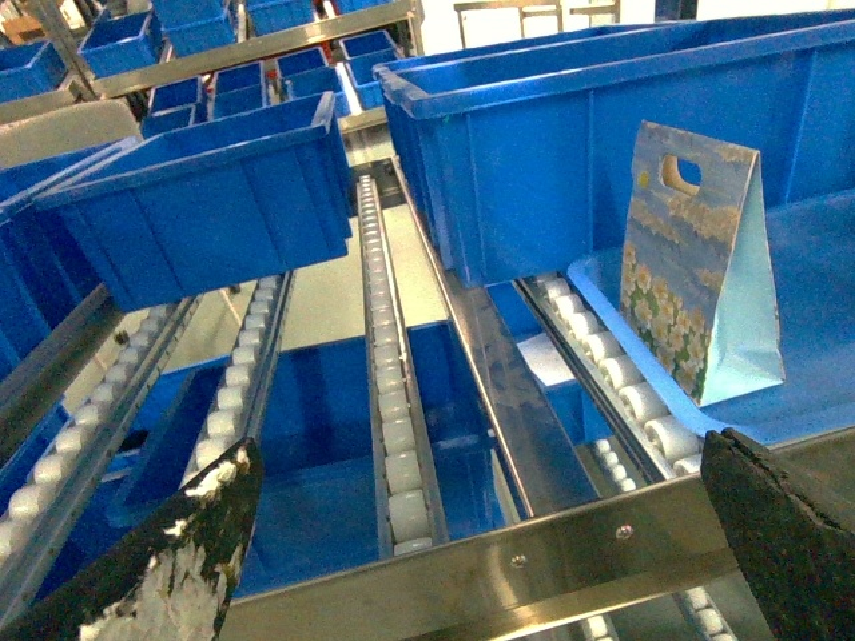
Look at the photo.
fingertip plane to the flower gift bag ... 21.1 centimetres
the flower gift bag left or right of hand ... Right
